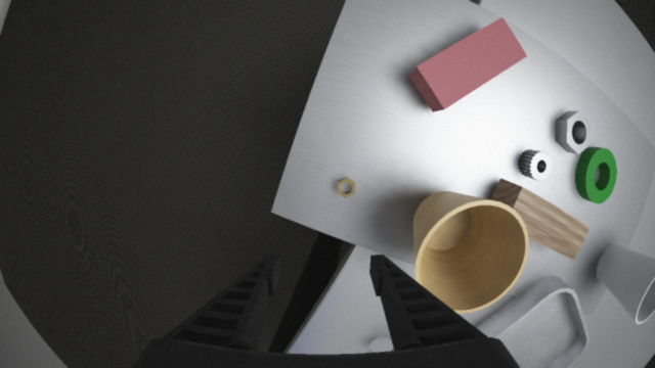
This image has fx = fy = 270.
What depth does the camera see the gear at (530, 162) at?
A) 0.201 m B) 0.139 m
A
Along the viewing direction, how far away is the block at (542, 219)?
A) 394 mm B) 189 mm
B
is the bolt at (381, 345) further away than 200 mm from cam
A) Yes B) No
A
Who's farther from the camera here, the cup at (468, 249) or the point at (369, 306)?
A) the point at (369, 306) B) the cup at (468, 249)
A
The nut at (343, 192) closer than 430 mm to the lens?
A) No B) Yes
B
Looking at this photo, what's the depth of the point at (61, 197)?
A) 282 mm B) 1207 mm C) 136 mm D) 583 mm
B
